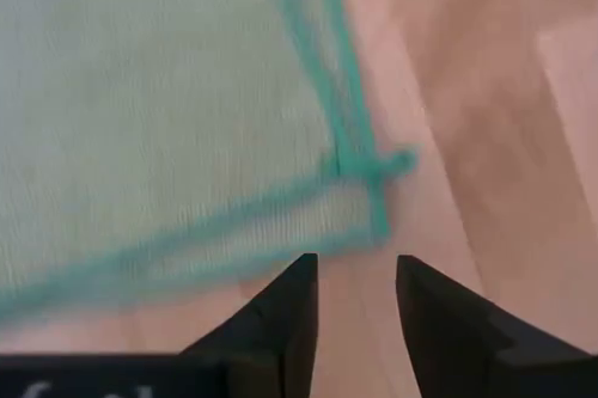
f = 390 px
| the teal towel located at (165,161) horizontal side vs hand | Left. |
| the teal towel located at (165,161) forward separation from the fingertips along the tool axis | 63 mm. |
